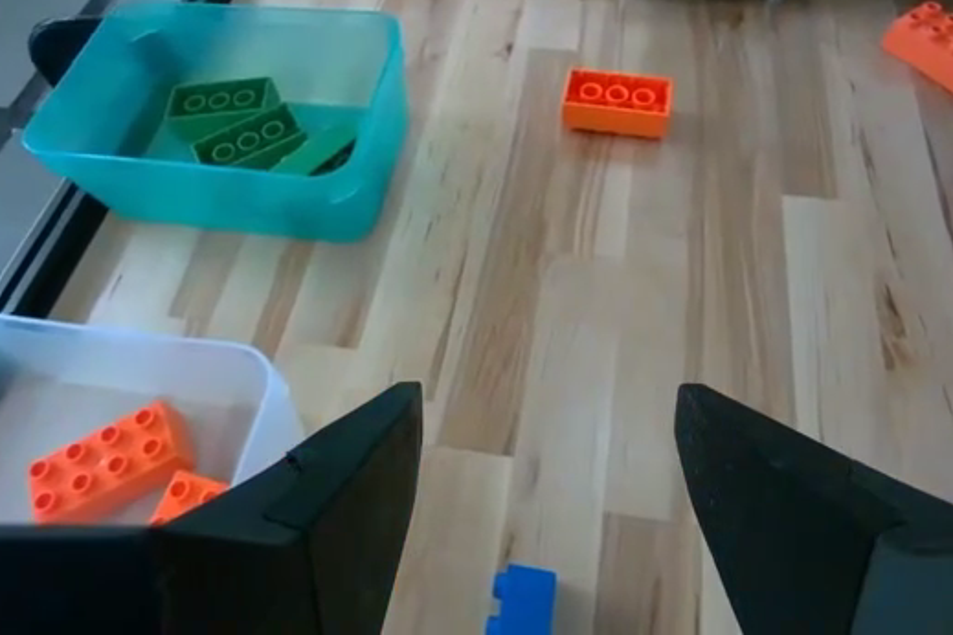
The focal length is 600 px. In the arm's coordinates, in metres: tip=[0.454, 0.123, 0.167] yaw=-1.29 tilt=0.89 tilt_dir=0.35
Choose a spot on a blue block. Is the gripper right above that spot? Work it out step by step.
Blue block: at (520, 597)
Where the gripper would land: (563, 558)
Offset right in the picture ≈ -0.017 m
Offset up in the picture ≈ -0.018 m
Picture right, in the arm's axes = (cos(yaw), sin(yaw)) = (cos(-1.29), sin(-1.29)) = (0.277, -0.961)
Picture up, in the arm's axes = (-sin(yaw), cos(yaw)) = (0.961, 0.277)
Move = offset right × picture right + offset up × picture up = -0.017 × (0.277, -0.961) + (-0.018) × (0.961, 0.277) = (-0.022, 0.011) m
New position = tip + move = (0.454, 0.123) + (-0.022, 0.011) = (0.432, 0.134) m
Length of the move = √((-0.022)² + 0.011²) = 0.025 m
Lined up (within 0.02 m)? 0.025 ≥ 0.02, so no
